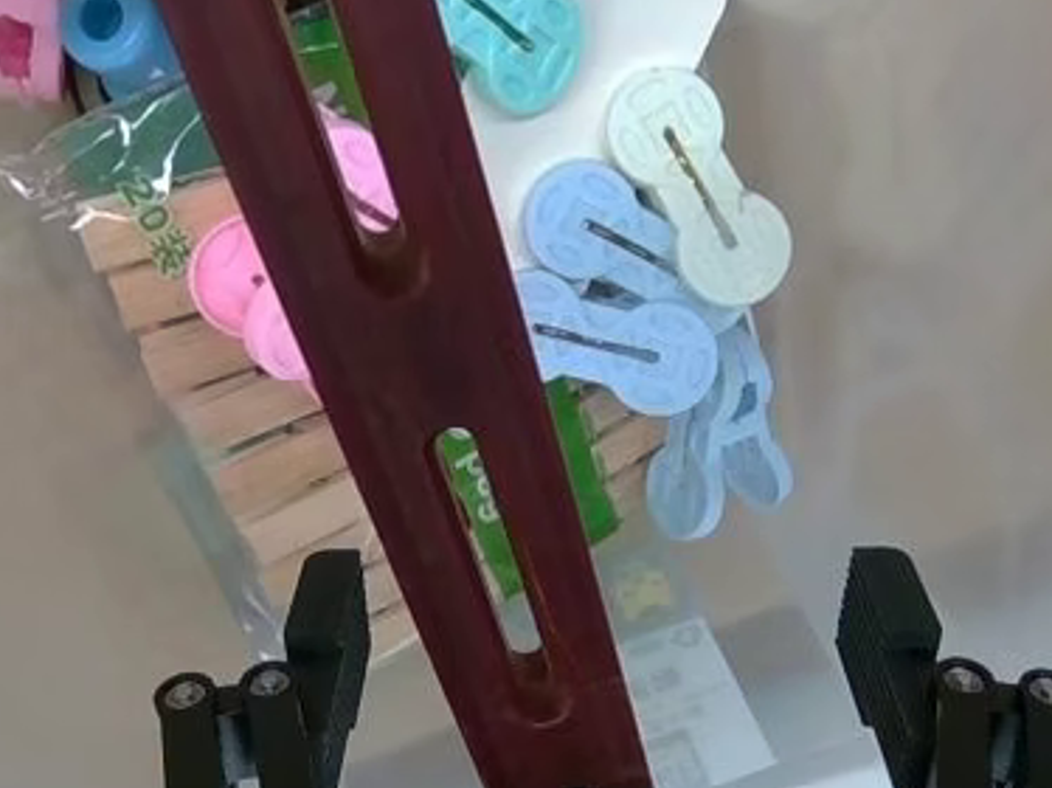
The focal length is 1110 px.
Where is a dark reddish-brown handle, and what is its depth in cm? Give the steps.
Position in the image: (406, 322)
Endpoints: (294, 331), (502, 245)
Size in pixels = √((502 - 294)² + (331 - 245)²) = 225 px
Actual size ≈ 1.8 cm
Distance = focal length · actual size / size in pixels = 1110 · 1.8 / 225 = 8.9 cm
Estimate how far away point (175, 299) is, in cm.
23.1
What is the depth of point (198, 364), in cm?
23.8
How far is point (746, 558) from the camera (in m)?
0.34
